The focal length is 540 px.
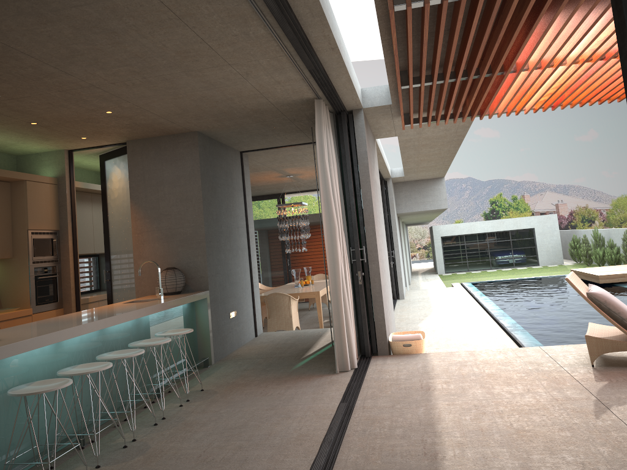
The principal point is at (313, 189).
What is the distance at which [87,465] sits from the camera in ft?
12.1

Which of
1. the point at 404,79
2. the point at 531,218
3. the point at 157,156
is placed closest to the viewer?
the point at 404,79

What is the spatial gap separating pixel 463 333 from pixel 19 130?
7047mm

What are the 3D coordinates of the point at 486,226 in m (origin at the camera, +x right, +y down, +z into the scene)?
(9.79, 2.07, 30.63)

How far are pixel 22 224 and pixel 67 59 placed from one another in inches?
131

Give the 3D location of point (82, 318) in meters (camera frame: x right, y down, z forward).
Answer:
(-2.01, 1.12, 4.71)

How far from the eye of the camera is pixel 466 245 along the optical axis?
30883 mm

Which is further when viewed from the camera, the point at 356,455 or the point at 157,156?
the point at 157,156

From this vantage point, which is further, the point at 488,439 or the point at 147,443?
the point at 147,443

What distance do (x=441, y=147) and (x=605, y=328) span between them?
538cm

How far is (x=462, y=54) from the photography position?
4492mm

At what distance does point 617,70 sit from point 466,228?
26.4 metres

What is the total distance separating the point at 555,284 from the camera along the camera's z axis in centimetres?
1448

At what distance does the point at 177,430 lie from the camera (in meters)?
4.25

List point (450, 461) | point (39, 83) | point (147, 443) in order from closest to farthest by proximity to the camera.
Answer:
point (450, 461), point (147, 443), point (39, 83)

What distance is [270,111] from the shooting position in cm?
636

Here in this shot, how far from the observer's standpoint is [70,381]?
11.4 feet

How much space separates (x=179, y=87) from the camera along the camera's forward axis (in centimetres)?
516

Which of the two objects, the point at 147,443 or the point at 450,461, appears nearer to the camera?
the point at 450,461

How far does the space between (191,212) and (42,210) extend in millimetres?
1931

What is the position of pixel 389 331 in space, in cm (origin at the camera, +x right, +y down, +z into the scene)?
(98, 183, 696)

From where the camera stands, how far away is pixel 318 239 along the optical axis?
19.5 metres

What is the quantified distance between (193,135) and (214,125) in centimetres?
40
